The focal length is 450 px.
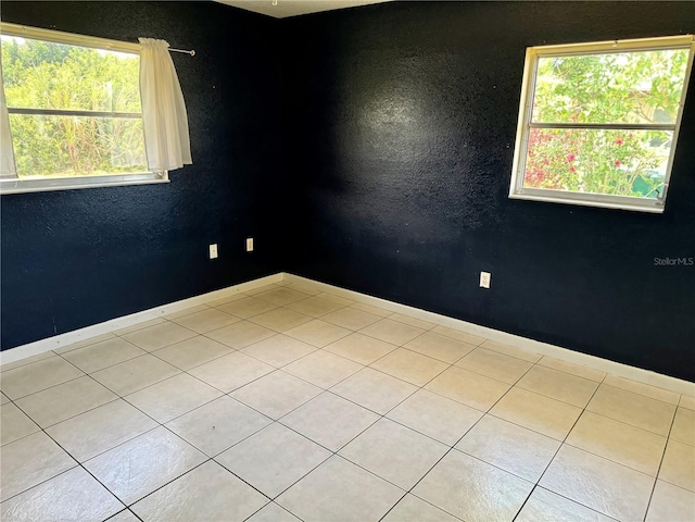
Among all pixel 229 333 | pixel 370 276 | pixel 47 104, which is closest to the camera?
pixel 47 104

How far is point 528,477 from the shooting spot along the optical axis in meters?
1.88

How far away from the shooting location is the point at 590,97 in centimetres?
261

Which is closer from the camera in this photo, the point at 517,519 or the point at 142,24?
the point at 517,519

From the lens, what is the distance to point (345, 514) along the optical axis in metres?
1.68

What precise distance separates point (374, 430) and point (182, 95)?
2721mm

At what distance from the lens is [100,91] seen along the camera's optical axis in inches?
115

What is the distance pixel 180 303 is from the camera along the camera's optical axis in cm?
361

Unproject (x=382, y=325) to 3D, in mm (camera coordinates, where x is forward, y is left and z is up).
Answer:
(3420, -270, -495)

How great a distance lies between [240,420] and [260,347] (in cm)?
82

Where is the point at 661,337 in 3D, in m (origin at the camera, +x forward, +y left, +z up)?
(2.57, -1.81, -0.44)

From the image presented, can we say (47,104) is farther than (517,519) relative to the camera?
Yes

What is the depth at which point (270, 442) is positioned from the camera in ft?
6.81

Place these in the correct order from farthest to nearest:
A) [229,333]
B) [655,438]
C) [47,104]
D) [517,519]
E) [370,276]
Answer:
[370,276] → [229,333] → [47,104] → [655,438] → [517,519]

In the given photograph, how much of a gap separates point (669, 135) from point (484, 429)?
6.06ft

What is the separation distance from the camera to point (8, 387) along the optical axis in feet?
8.09

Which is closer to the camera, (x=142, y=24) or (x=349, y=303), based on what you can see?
(x=142, y=24)

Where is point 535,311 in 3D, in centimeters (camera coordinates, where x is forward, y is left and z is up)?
(298, -126, -34)

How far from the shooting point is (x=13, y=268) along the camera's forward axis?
2.69 m

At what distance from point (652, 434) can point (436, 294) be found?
1604 millimetres

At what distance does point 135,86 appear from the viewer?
3076mm

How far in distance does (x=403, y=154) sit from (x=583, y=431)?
2.16 m

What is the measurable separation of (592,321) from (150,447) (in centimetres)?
257
